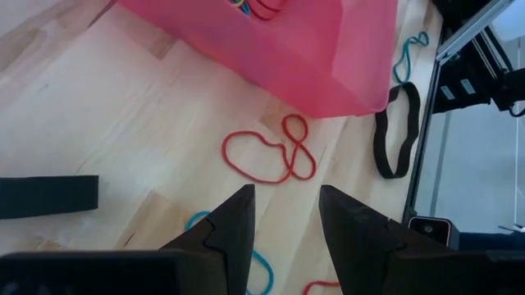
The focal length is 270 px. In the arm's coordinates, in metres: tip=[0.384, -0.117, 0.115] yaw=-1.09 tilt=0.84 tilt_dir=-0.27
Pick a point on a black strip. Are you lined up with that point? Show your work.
Black strip: pixel (34, 196)
Where the gripper would land if lowered straight down: (192, 202)
Error right in the image ≈ -0.085 m
Error up in the image ≈ 0.001 m
Image right, in the arm's axes = (cos(yaw), sin(yaw)) = (cos(-1.09), sin(-1.09)) = (0.462, -0.887)
Image up, in the arm's axes = (-sin(yaw), cos(yaw)) = (0.887, 0.462)
Move = error right × image right + error up × image up = -0.085 × (0.462, -0.887) + 0.001 × (0.887, 0.462) = (-0.038, 0.076) m
New position = tip + move = (0.384, -0.117) + (-0.038, 0.076) = (0.346, -0.041) m
Distance to move = √((-0.038)² + 0.076²) = 0.085 m
Lined up (within 0.02 m)? 0.085 ≥ 0.02, so no
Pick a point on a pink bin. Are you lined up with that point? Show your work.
Pink bin: pixel (314, 53)
Where the gripper would land if lowered straight down: (192, 202)
Error right in the image ≈ 0.118 m
Error up in the image ≈ 0.156 m
Image right, in the arm's axes = (cos(yaw), sin(yaw)) = (cos(-1.09), sin(-1.09)) = (0.462, -0.887)
Image up, in the arm's axes = (-sin(yaw), cos(yaw)) = (0.887, 0.462)
Move = error right × image right + error up × image up = 0.118 × (0.462, -0.887) + 0.156 × (0.887, 0.462) = (0.193, -0.033) m
New position = tip + move = (0.384, -0.117) + (0.193, -0.033) = (0.577, -0.150) m
Distance to move = √(0.193² + (-0.033)²) = 0.196 m
Lined up (within 0.02 m)? 0.196 ≥ 0.02, so no
